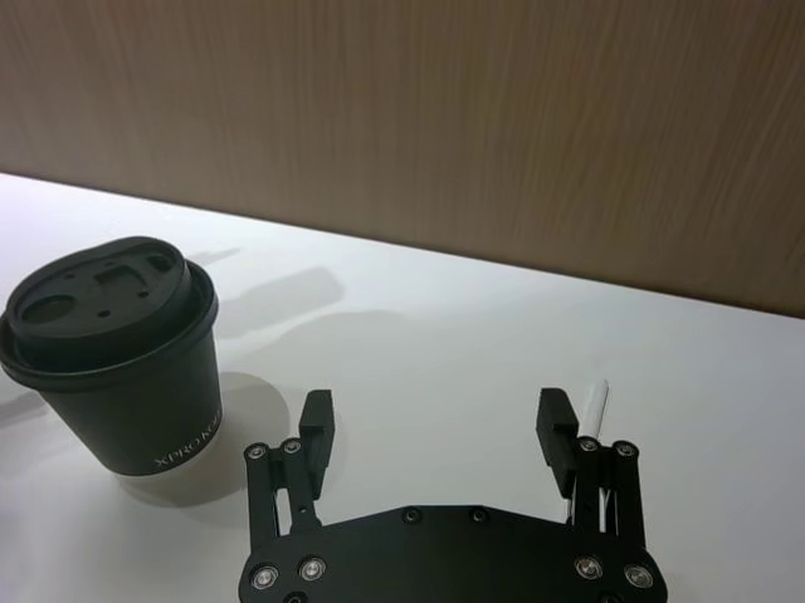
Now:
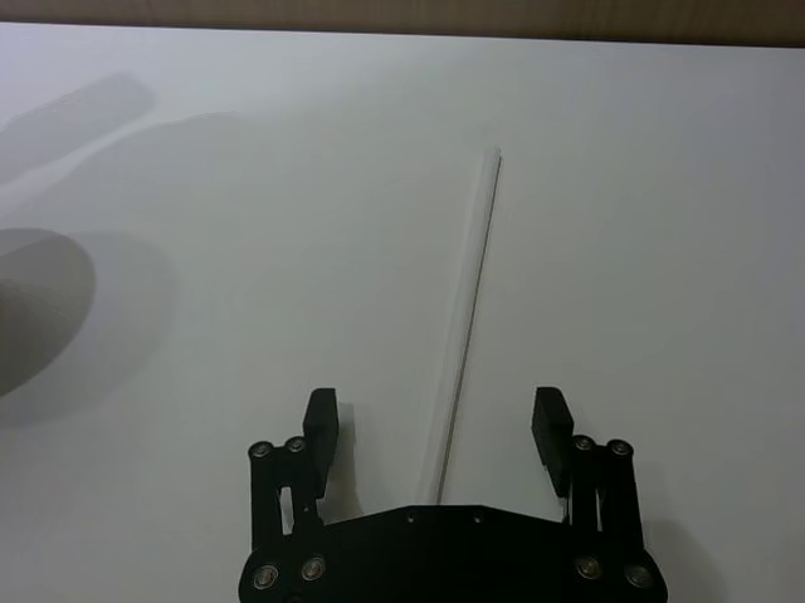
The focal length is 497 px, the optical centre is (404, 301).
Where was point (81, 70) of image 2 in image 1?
[297, 265]
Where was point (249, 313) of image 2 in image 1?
[400, 481]
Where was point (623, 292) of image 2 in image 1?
[714, 533]
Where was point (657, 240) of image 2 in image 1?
[747, 492]
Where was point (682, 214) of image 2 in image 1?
[772, 472]
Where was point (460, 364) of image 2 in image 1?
hidden
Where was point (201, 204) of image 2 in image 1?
[372, 384]
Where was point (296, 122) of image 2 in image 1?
[448, 332]
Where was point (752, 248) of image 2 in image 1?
out of view
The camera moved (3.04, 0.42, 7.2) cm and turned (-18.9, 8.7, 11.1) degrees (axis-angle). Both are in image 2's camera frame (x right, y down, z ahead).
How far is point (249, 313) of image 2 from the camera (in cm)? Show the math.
Same point in image 1: (400, 481)
Lens distortion: small
Without the rotation = (400, 481) rotated by (18.9, -8.7, -11.1) degrees = (344, 316)
Shift in x = 344 - 249 = 95 px
Pixels from centre = 344 - 404 = -60 px
Depth = (focal length · move right - pixels from centre · move ahead) / shift = (497 · 3.04 - (-60) · 7.2) / 95 = (1510.88 - (-432)) / 95 = 1942.88 / 95 = 20.5 cm
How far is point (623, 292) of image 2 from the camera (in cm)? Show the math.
Same point in image 1: (714, 533)
Lens distortion: small
Without the rotation = (714, 533) rotated by (18.9, -8.7, -11.1) degrees = (619, 298)
Shift in y = 298 - 292 = 6 px, too small to triangulate
Estimated depth ≈ 21.0 cm
